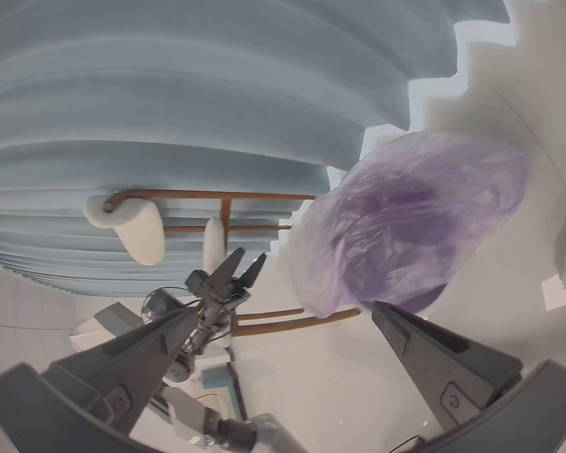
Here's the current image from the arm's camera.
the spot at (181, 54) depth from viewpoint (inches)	8.1
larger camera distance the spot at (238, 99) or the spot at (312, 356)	spot at (312, 356)
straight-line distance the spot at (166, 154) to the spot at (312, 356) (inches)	38.9
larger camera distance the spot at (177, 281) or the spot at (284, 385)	spot at (177, 281)
